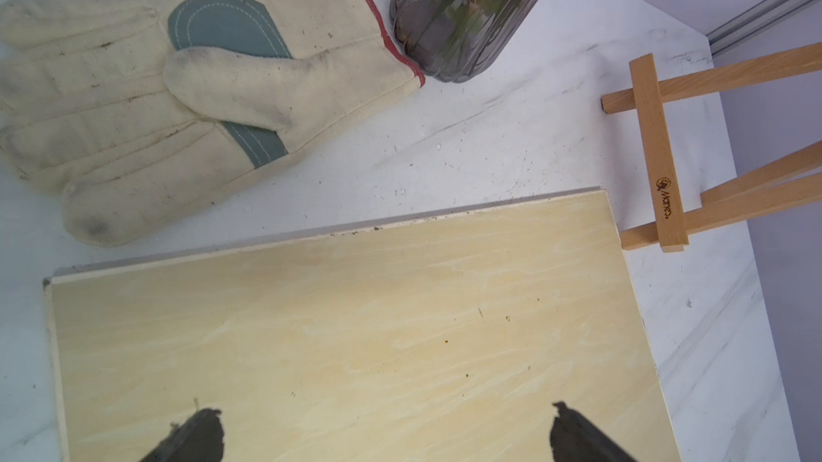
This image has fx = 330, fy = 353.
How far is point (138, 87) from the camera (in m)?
0.19
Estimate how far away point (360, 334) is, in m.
0.23
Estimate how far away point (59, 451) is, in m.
0.16
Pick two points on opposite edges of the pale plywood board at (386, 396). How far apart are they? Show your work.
Physical size ≈ 45.8 cm
Edges: (68, 448), (650, 353)
Size in the image = √((650 − 68)² + (448 − 353)²) = 590 px
